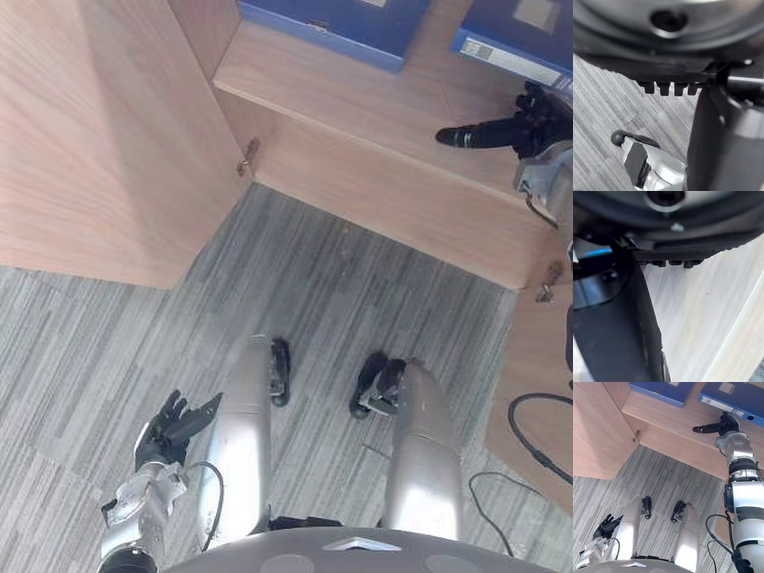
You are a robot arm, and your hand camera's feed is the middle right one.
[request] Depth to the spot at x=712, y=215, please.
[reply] 48 mm
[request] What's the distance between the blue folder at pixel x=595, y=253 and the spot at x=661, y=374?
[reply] 71 mm
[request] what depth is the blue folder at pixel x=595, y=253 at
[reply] 46 mm
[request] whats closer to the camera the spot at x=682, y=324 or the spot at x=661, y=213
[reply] the spot at x=661, y=213
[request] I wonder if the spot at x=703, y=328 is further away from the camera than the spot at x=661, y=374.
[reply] yes
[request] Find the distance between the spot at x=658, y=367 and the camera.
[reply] 65 mm
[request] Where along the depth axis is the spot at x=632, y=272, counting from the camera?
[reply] 51 mm
